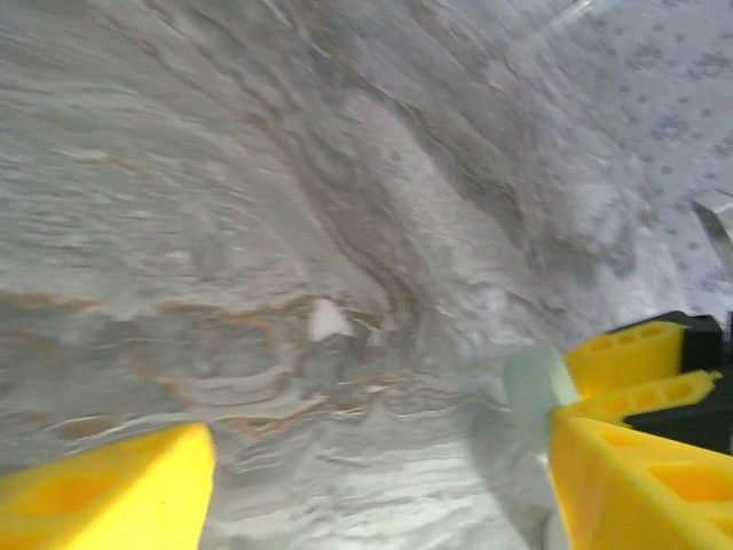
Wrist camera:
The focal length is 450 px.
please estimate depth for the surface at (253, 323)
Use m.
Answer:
0.169 m
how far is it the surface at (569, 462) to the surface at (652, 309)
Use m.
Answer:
0.485 m
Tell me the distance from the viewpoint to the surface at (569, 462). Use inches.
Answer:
3.3 in
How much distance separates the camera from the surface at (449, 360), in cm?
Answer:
23.9 cm
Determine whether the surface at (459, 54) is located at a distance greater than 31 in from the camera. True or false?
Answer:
false
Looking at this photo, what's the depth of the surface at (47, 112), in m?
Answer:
0.140 m
